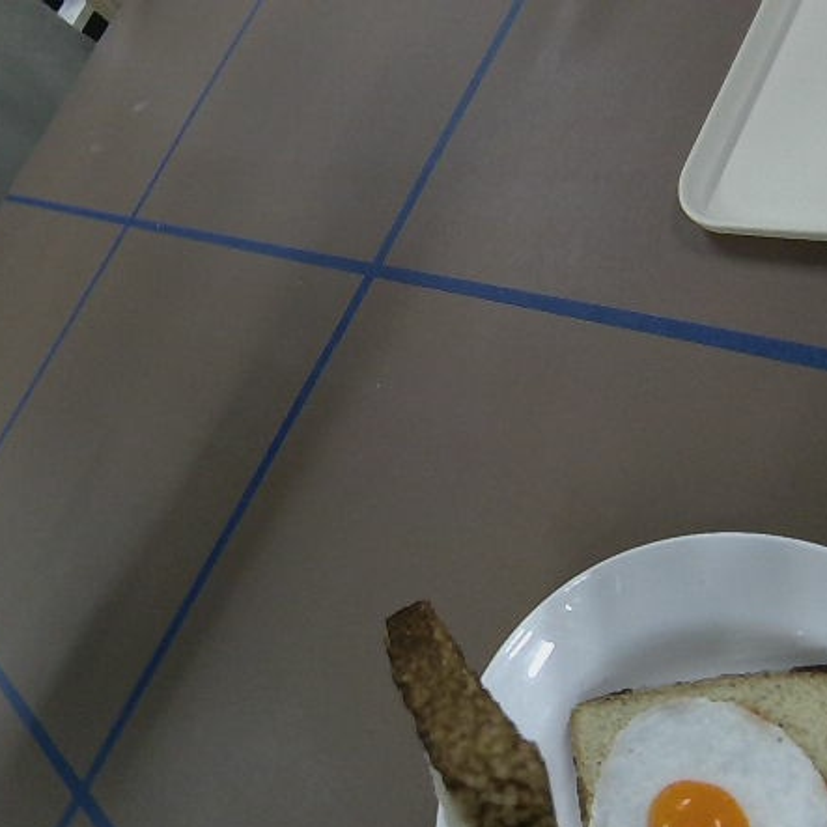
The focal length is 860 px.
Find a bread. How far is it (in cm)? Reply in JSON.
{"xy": [490, 770], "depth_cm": 13.8}
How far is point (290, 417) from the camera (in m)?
0.591
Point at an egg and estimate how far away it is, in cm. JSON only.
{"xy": [710, 803], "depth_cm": 29.5}
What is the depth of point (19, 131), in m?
1.129
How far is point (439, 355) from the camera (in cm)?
52.4
